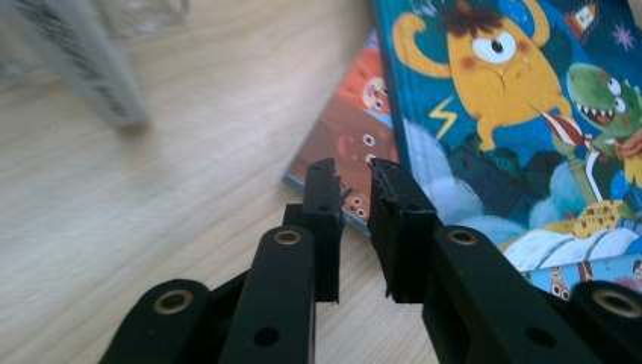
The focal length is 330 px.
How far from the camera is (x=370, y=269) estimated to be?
162mm

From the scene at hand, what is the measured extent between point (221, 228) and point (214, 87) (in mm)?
68

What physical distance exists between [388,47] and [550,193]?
115 mm

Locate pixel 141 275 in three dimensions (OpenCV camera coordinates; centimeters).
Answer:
(-7.2, 3.7, 13.1)

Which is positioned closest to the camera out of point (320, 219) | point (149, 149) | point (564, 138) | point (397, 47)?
point (320, 219)

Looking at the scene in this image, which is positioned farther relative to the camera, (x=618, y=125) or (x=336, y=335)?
(x=618, y=125)

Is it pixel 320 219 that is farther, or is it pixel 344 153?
pixel 344 153

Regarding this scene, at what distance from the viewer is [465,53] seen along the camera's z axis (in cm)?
17.8

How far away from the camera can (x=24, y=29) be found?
7.8cm

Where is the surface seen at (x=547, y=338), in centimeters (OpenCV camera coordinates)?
(3.4, 2.3, 4.8)

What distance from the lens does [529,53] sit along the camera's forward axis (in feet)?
0.64

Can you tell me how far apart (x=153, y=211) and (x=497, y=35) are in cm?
20.6

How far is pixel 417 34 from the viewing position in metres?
0.17

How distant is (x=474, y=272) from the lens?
0.201 feet

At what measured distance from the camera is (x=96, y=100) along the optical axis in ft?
0.37

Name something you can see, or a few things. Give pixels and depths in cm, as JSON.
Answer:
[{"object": "red book", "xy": [349, 129], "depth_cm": 15.3}]

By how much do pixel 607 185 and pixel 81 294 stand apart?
26.8 centimetres

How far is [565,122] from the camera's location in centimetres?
19.1
